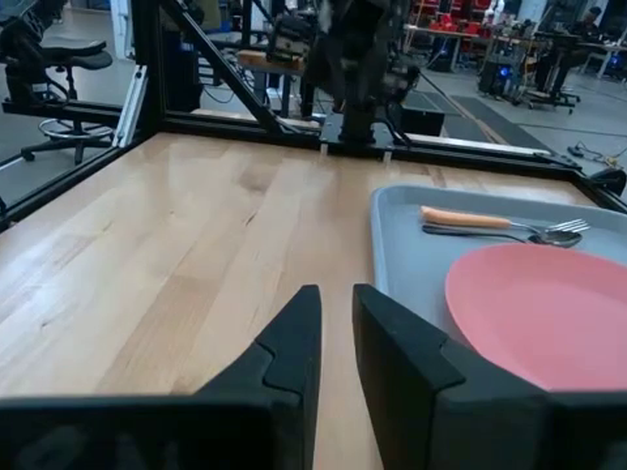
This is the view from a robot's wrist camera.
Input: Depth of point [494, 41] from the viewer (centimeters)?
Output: 445.6
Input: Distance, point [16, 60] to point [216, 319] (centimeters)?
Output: 68.9
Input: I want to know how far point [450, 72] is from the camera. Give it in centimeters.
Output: 469.2
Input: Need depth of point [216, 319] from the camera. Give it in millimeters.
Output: 315
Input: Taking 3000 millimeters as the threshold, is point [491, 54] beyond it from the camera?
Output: Yes.
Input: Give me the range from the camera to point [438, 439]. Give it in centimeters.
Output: 6.1
